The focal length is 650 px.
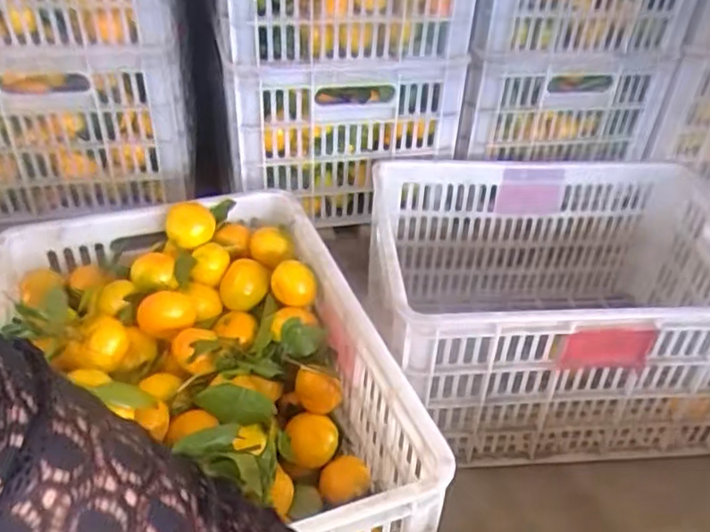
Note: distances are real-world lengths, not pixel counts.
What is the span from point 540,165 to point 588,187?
0.315 feet

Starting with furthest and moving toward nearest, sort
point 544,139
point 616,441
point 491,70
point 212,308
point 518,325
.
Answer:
point 544,139 > point 491,70 > point 616,441 > point 212,308 > point 518,325

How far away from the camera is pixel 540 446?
2.866 feet

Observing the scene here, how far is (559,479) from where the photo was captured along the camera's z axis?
841 millimetres

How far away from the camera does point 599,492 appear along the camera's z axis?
82.5 cm

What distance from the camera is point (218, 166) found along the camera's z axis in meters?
1.284

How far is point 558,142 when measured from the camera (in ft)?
3.575

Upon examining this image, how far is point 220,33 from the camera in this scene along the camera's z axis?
90.4cm

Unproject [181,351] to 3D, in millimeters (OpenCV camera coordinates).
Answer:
(-179, 88, 685)

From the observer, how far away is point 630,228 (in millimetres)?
1079

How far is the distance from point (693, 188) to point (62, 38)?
967 mm

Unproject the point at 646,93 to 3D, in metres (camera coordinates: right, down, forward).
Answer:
(0.499, -0.296, 1.099)

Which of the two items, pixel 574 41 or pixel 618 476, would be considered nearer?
pixel 618 476

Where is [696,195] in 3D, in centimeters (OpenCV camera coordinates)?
(53.6, -11.0, 100.5)

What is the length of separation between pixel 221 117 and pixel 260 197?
1.371 feet

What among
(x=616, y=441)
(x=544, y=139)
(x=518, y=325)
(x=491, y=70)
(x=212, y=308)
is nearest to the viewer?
(x=518, y=325)

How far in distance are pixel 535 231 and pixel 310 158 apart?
1.250 feet

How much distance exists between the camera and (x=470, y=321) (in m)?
0.699

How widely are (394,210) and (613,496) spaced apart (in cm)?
50.6

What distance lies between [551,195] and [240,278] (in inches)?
20.09

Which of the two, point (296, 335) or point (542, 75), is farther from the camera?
point (542, 75)

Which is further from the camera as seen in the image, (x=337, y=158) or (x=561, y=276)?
(x=561, y=276)

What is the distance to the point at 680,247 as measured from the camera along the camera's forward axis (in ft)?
3.469
